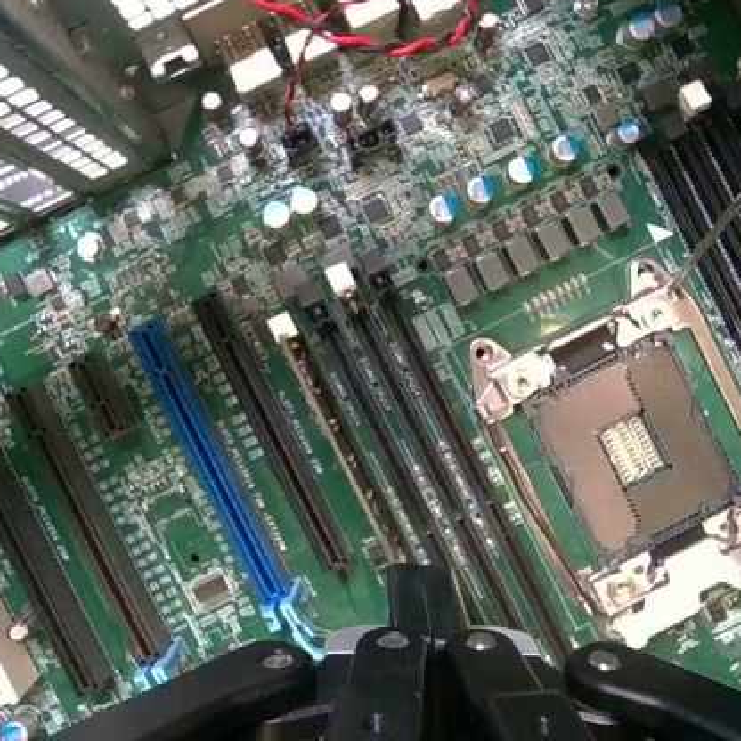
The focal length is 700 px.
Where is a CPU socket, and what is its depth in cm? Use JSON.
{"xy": [640, 447], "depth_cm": 21.8}
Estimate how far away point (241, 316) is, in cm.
21.6
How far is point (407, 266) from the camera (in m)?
0.217
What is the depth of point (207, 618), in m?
0.214
